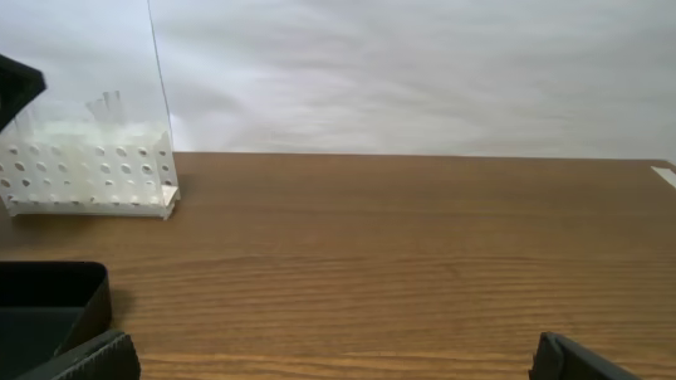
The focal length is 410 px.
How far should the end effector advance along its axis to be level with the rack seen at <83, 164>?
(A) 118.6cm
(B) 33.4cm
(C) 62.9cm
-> (B) 33.4cm
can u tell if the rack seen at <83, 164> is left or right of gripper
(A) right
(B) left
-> (B) left
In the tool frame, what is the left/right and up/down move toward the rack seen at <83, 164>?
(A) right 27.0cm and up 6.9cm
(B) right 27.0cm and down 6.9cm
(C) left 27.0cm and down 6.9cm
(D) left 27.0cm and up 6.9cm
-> (C) left 27.0cm and down 6.9cm
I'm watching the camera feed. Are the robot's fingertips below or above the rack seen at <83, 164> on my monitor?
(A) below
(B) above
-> (A) below
